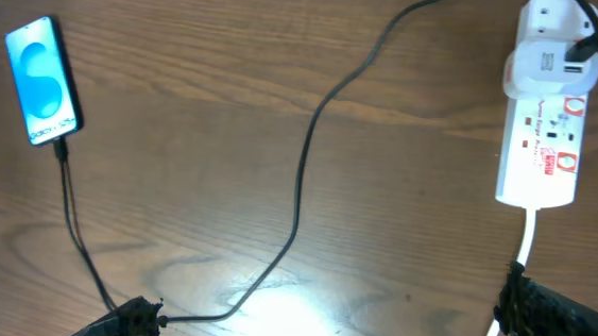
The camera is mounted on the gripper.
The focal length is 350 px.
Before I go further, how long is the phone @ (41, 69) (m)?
0.155
